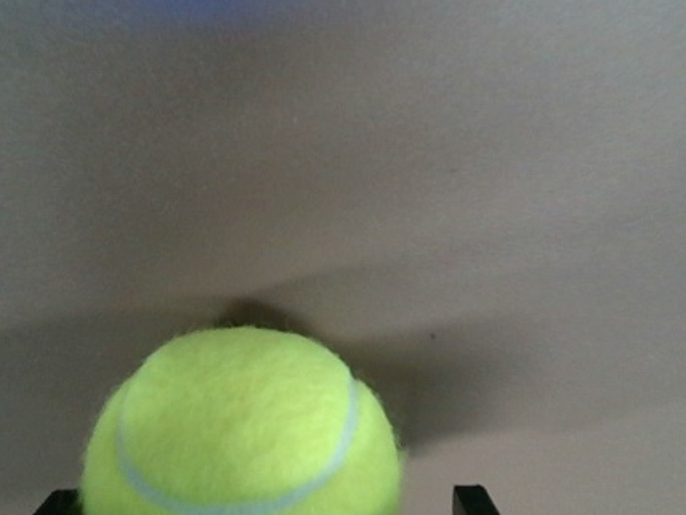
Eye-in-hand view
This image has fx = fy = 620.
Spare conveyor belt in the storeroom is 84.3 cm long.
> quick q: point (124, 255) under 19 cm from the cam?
Yep
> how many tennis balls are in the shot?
Just one
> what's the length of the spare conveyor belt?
84.3 cm
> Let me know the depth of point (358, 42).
12.7 cm
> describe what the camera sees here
A fuzzy yellow-green tennis ball with a pale seam sits at the bottom of the frame between dark gripper tips, against a plain greyish-beige surface with soft shadows.
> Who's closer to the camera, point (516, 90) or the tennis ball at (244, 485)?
The tennis ball at (244, 485)
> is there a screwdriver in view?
No, there's no screwdriver in view.
